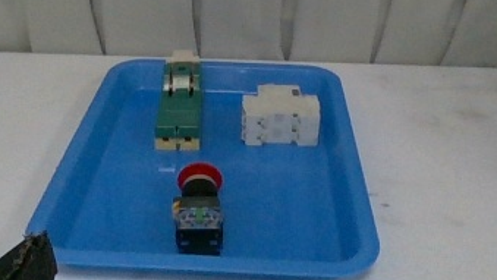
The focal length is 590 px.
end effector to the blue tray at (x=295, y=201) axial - 33.9 centimeters
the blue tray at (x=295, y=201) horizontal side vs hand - Right
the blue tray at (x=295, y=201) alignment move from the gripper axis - Right by 5.2 centimeters / down by 25.7 centimeters
